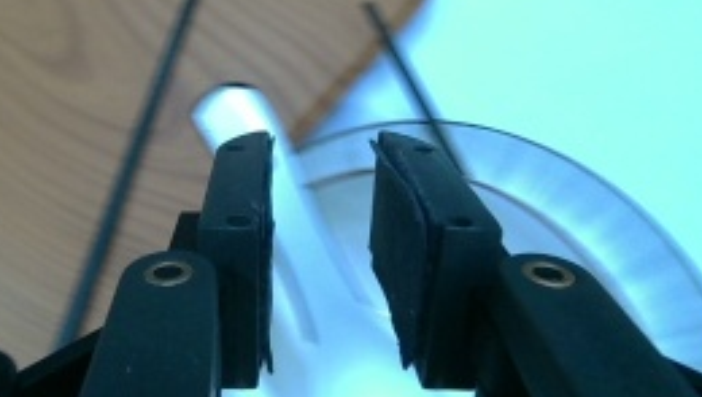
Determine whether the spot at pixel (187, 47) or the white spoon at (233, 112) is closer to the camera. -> The white spoon at (233, 112).
